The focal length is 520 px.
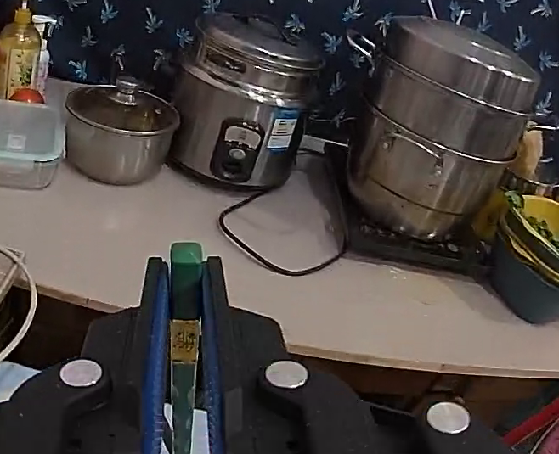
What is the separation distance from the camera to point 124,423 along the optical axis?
7.2cm

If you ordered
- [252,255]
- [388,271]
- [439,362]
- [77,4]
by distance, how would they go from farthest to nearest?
[77,4]
[388,271]
[252,255]
[439,362]

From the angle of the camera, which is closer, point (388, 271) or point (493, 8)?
point (388, 271)

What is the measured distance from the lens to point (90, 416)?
0.07 m

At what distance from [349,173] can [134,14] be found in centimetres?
55.5

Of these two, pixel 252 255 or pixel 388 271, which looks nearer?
pixel 252 255

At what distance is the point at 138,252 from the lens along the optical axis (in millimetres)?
689

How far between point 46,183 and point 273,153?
0.37 metres

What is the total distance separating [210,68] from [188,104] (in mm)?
75

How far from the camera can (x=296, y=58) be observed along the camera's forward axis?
2.612ft

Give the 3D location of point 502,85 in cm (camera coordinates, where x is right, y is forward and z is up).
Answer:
(33.4, 69.9, 19.1)

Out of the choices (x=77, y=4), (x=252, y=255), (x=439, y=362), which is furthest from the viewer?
(x=77, y=4)

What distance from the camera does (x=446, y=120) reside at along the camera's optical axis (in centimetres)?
73.5

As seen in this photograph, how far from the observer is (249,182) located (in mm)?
873

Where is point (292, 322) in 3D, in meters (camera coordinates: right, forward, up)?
(0.019, 0.673, -0.125)

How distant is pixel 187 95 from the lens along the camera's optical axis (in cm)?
82.4

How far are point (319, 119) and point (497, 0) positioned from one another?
0.48m

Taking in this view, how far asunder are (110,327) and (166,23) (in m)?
1.02

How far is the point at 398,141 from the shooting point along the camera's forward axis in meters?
0.78

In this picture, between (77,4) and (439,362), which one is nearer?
(439,362)

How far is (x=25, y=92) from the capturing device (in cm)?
83.0

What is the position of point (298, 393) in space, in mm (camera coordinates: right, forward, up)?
(4, 78, -26)

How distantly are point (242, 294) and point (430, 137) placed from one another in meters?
0.35
